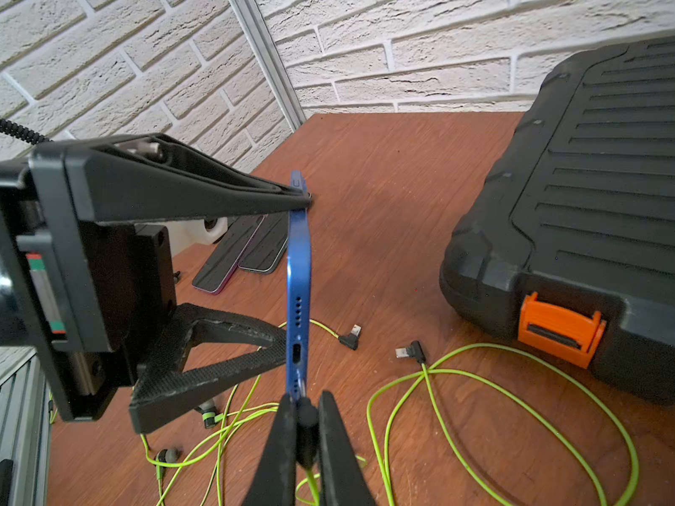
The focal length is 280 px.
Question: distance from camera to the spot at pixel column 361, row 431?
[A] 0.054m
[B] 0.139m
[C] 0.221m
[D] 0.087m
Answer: [C] 0.221m

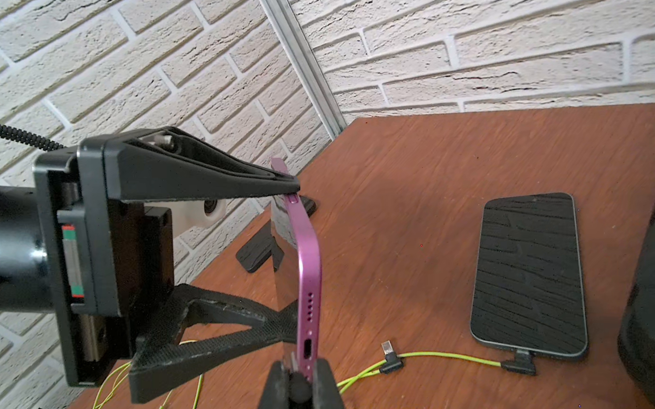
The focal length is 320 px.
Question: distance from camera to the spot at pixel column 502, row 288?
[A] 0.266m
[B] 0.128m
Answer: [A] 0.266m

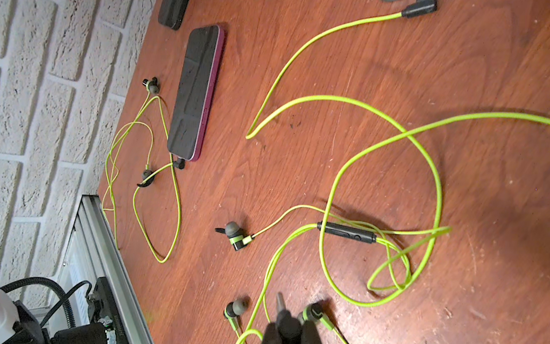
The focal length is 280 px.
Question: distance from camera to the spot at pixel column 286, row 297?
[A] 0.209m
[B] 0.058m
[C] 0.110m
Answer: [A] 0.209m

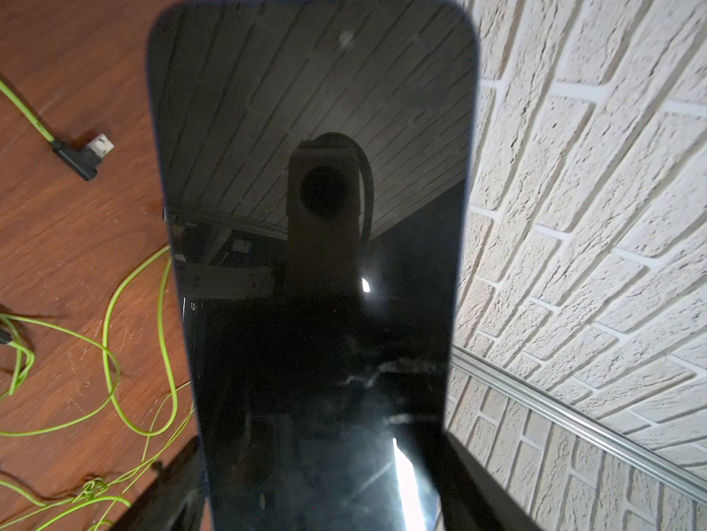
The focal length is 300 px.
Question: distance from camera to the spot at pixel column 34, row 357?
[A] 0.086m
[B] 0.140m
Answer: [B] 0.140m

